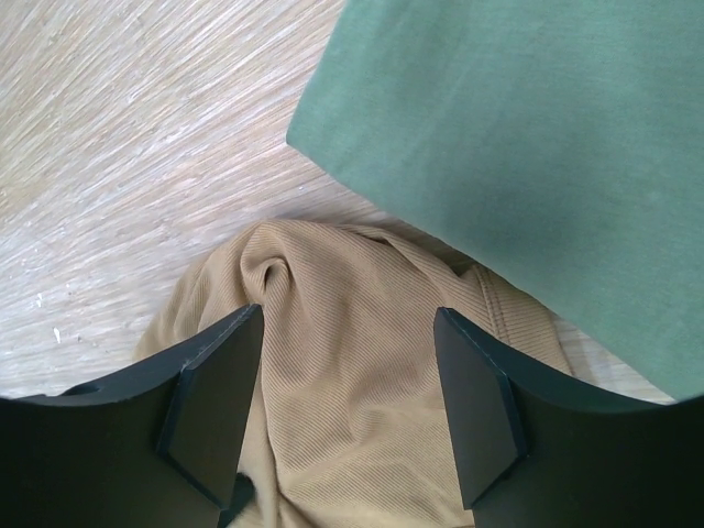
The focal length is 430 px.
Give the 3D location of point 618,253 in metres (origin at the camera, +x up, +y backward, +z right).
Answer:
(0.003, -0.138, 0.086)

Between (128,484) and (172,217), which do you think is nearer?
(128,484)

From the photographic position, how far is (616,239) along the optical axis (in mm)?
137

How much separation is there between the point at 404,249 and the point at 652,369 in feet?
0.345

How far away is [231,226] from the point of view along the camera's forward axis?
0.915 feet

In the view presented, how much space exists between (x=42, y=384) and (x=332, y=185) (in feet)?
1.528

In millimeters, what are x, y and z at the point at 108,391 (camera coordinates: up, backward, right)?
(-21, -72, -41)

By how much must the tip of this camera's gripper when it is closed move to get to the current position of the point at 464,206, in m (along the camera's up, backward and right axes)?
(0.039, -0.010, 0.044)

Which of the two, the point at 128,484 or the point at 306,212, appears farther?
the point at 306,212

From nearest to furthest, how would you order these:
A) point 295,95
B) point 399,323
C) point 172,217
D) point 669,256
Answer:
point 669,256 < point 399,323 < point 295,95 < point 172,217

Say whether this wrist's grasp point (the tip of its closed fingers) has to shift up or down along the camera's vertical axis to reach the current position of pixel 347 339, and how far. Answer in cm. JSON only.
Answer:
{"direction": "down", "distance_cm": 2.1}

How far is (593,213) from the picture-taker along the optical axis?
139 mm

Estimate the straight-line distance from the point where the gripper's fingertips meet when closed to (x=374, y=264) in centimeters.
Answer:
6.5

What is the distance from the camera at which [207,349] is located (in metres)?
0.099

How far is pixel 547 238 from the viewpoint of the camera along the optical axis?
5.80 inches

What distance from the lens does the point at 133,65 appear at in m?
0.297

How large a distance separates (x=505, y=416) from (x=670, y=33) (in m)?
0.119

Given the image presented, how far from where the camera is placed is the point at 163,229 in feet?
1.038

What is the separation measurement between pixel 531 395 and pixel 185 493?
0.068 meters

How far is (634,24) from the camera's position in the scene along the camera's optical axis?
0.409ft

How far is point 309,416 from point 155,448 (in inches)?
6.20

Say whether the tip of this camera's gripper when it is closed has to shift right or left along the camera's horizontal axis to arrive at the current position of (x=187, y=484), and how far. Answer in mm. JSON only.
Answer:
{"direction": "left", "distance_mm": 30}

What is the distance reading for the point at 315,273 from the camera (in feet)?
0.709

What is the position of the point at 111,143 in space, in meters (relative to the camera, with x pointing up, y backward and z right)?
(0.092, -0.328, -0.186)

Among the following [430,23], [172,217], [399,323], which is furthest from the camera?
[172,217]

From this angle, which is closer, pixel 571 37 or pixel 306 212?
pixel 571 37

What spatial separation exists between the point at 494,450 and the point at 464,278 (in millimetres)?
112
